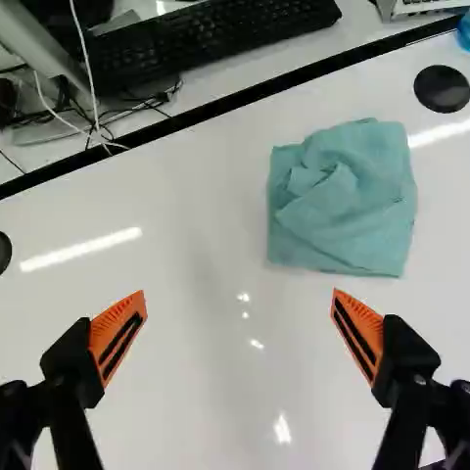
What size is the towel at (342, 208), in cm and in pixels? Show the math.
True size ≈ 22.7 cm
Endpoints: (342, 123), (342, 273)
Size in pixels = 273 - 123 = 150 px
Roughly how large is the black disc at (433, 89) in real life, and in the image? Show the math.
True size ≈ 9.0 cm
Endpoints: (413, 89), (469, 89)
Size in pixels = 469 - 413 = 56 px
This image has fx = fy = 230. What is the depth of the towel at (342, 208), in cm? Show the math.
Depth = focal length · true size / size in pixels = 230 · 22.7 / 150 = 34.8 cm
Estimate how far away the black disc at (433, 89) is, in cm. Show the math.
Depth = focal length · true size / size in pixels = 230 · 9.0 / 56 = 37.0 cm
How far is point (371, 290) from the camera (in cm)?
33.8
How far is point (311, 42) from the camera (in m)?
0.405
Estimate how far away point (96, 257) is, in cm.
39.3
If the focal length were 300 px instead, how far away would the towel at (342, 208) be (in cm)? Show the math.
Depth = focal length · true size / size in pixels = 300 · 22.7 / 150 = 45.4 cm
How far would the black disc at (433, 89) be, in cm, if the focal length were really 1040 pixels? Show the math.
Depth = focal length · true size / size in pixels = 1040 · 9.0 / 56 = 167.1 cm
